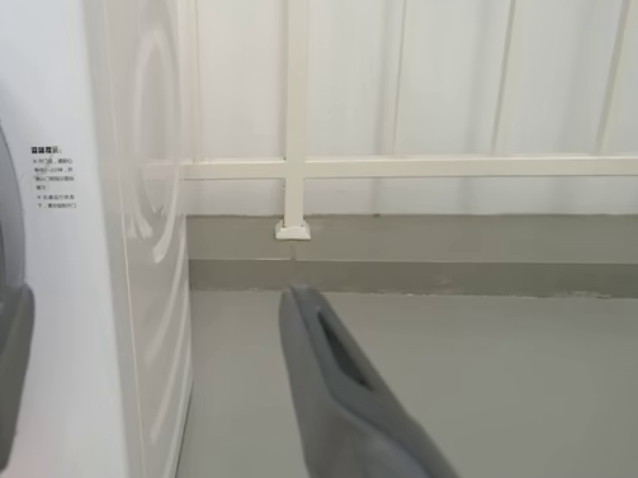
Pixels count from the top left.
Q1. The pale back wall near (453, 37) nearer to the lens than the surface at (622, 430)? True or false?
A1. false

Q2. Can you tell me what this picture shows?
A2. A grey gripper is held in front of a white appliance on a plain grey floor, with a pale metal railing along a low ledge behind it.

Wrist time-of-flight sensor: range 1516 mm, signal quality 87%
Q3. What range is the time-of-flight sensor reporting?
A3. 1516 mm

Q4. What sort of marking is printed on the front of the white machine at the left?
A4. Small dark Chinese text

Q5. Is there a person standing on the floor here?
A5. No, there is nobody in view.

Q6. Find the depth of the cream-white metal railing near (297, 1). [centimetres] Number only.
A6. 116.7

